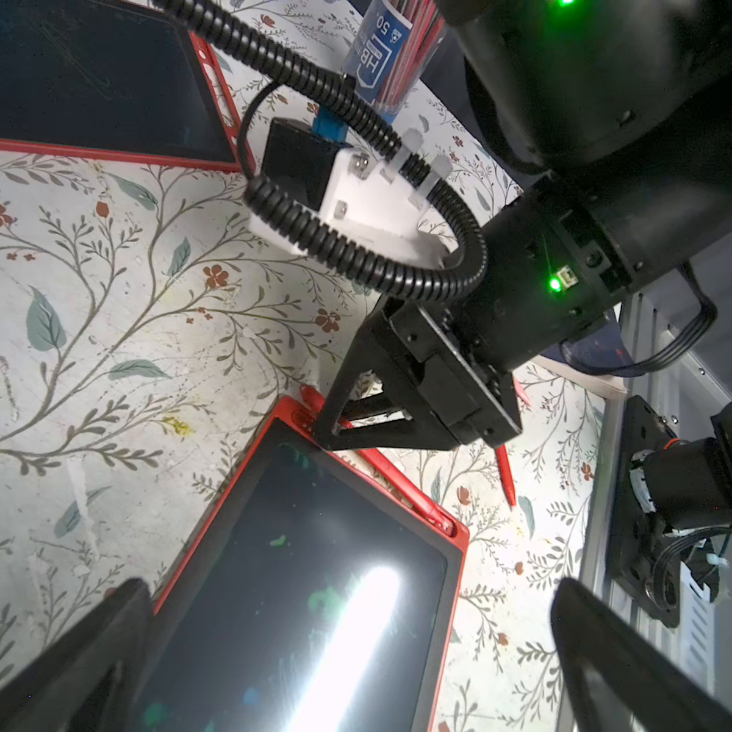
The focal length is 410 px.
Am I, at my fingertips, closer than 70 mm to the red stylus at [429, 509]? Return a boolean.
False
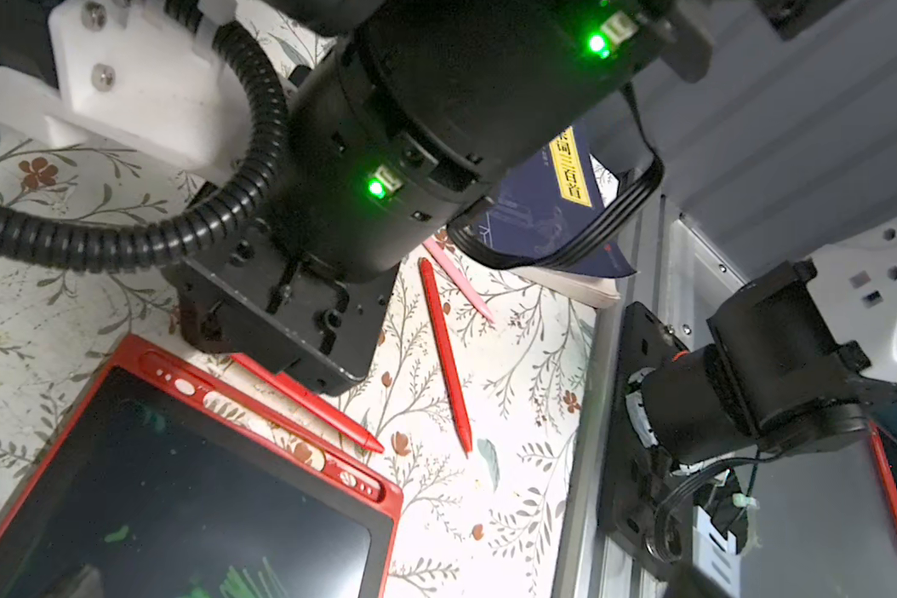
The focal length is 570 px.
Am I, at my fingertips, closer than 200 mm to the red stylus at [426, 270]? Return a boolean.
False
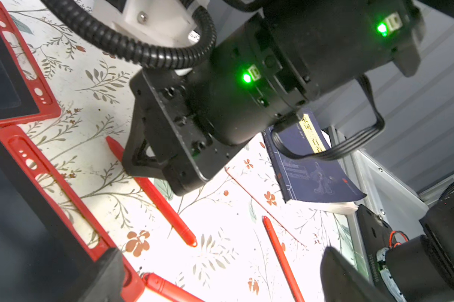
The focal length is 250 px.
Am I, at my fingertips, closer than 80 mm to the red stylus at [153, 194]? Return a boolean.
False
